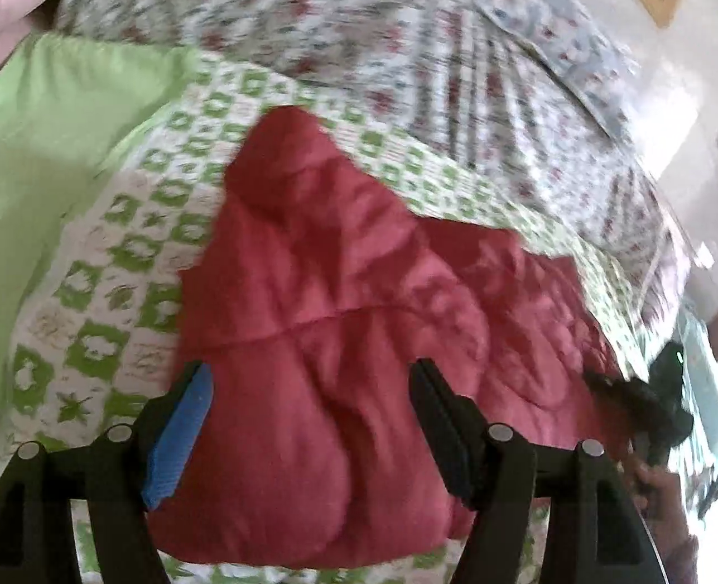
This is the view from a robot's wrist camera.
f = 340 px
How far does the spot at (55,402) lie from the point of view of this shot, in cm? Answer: approximately 14.7 cm
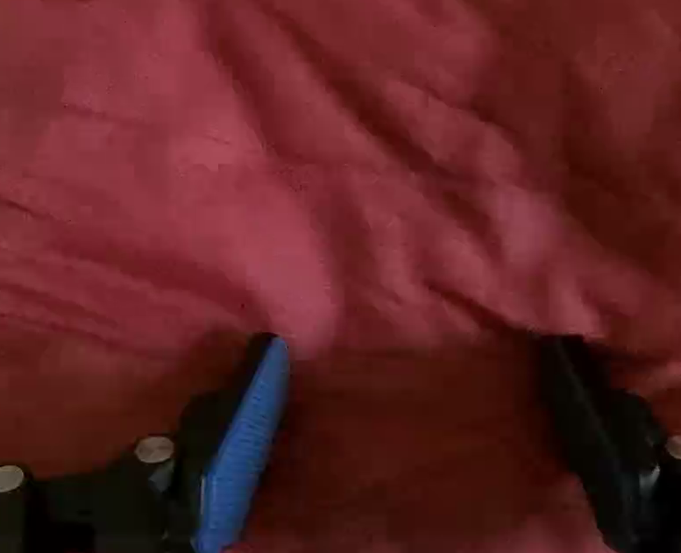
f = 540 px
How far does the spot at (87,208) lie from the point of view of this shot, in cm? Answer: approximately 13.6 cm
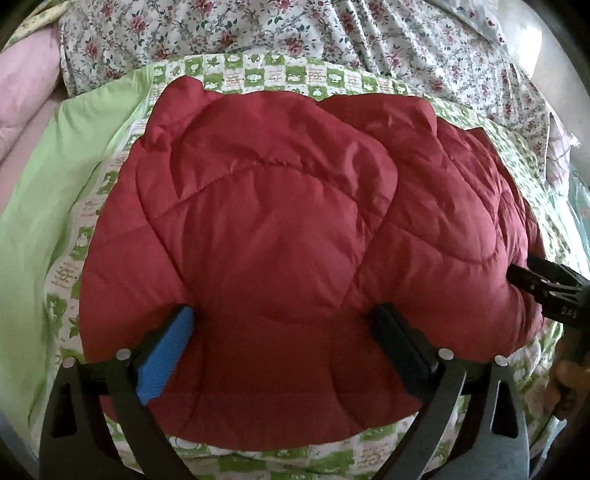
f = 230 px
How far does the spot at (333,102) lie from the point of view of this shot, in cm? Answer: approximately 19.7 cm
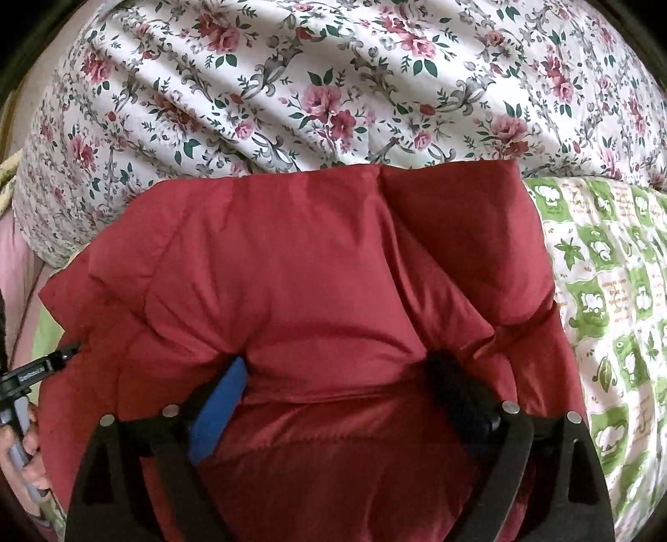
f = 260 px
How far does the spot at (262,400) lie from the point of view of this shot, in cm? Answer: approximately 10.0 cm
